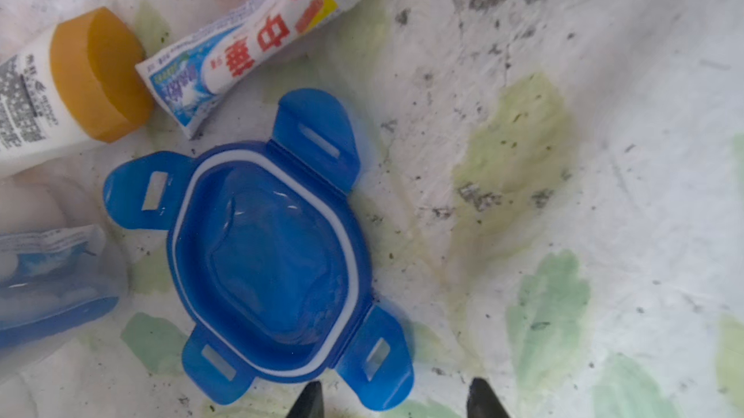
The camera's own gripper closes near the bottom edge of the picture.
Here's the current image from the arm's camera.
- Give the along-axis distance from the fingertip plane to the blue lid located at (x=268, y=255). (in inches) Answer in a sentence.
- Ignoring sideways offset, the blue lid located at (x=268, y=255) is ahead of the fingertips along the gripper's axis by 2.1 inches.
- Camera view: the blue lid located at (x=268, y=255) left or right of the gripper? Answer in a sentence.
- To center on the blue lid located at (x=268, y=255), the arm must translate left.
